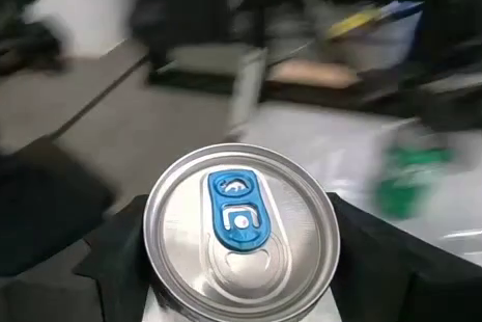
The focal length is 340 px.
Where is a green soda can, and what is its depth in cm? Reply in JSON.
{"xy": [417, 155], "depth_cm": 35.9}
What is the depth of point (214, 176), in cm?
9.5
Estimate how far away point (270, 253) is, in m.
0.08
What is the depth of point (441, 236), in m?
0.41
